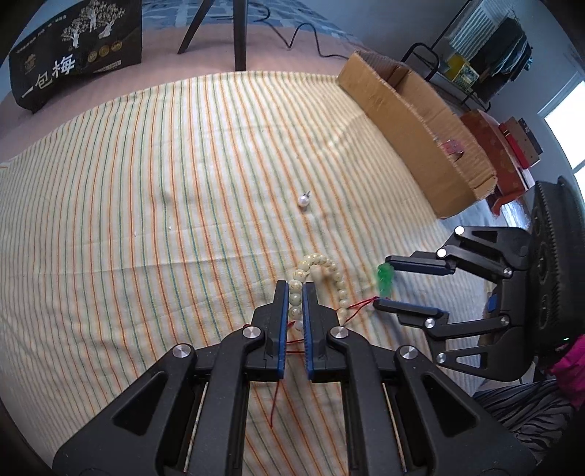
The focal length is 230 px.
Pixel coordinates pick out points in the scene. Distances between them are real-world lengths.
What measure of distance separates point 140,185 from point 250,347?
148 mm

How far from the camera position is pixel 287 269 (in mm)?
157

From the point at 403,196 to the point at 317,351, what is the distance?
20.7 centimetres

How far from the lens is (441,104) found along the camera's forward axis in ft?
0.943

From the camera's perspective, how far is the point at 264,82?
0.236m

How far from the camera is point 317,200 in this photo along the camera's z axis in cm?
18.7

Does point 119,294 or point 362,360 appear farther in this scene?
point 119,294

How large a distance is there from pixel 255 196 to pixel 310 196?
46mm

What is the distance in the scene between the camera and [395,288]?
17.9cm

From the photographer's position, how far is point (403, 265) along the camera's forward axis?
164 millimetres

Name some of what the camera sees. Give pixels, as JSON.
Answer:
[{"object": "cream bead bracelet", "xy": [322, 271]}]

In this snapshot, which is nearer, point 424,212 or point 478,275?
point 478,275

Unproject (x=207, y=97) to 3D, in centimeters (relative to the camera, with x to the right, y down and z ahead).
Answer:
(-9.1, -14.2, 19.9)

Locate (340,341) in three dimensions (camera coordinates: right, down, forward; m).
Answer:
(0.017, 0.040, 0.074)

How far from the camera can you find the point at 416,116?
0.650ft

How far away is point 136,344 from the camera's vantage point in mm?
106

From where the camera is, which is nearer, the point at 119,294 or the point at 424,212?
the point at 119,294

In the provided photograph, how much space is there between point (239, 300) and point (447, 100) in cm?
258.5
